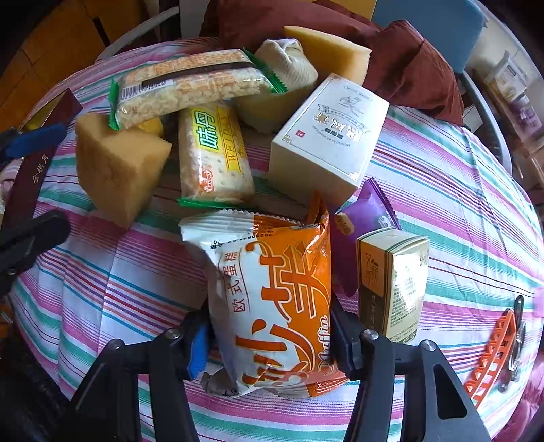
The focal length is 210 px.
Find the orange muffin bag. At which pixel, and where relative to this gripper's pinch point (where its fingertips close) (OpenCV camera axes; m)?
(272,299), offset (0.000, -0.013, -0.052)

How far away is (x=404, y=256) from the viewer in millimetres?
84

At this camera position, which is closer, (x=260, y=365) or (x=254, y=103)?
(x=260, y=365)

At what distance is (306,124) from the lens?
10.5 cm

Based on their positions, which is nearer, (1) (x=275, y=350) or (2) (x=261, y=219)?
(1) (x=275, y=350)

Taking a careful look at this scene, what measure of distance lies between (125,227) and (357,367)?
166mm

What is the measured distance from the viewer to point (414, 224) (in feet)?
0.491

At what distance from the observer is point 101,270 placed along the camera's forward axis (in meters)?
0.125

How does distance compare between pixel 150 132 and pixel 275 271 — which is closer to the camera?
pixel 275 271

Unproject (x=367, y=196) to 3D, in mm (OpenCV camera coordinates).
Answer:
(64, -28, 126)

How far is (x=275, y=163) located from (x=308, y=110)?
40 mm

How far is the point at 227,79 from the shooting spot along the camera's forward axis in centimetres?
9.6

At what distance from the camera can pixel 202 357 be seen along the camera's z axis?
0.253 feet

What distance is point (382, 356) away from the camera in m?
0.061

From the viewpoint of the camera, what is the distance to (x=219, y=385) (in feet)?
0.271

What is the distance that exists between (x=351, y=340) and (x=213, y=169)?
0.109 metres

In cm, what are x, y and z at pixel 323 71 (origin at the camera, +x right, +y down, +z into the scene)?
(4.2, -13.2, 12.2)

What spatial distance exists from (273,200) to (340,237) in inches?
2.13
